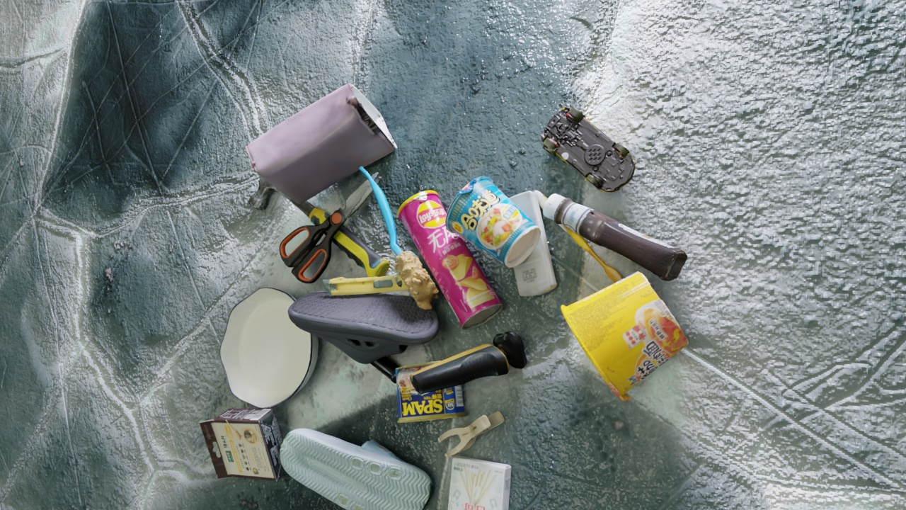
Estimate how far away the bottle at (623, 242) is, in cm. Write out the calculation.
Edges: (545, 201), (681, 269)
True size across the line of sight ≈ 20.2 cm
Size in the image = √((681 − 545)² + (269 − 201)²) = 152 px
Focal length ≈ 650 px
Depth = focal length × true size / size in the image = 650 × 20.2 / 152 = 86.4 cm
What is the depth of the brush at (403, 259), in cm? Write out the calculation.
Edges: (358, 167), (432, 299)
True size across the line of sight ≈ 23.2 cm
Size in the image = √((432 − 358)² + (299 − 167)²) = 151 px
Depth = focal length × true size / size in the image = 650 × 23.2 / 151 = 99.9 cm
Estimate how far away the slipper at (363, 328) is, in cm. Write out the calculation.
Edges: (290, 319), (439, 324)
True size across the line of sight ≈ 23.5 cm
Size in the image = √((439 − 290)² + (324 − 319)²) = 149 px
Depth = focal length × true size / size in the image = 650 × 23.5 / 149 = 102.5 cm
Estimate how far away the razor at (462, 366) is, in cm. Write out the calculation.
Edges: (411, 384), (524, 345)
True size across the line of sight ≈ 16.9 cm
Size in the image = √((524 − 411)² + (384 − 345)²) = 120 px
Depth = focal length × true size / size in the image = 650 × 16.9 / 120 = 91.5 cm
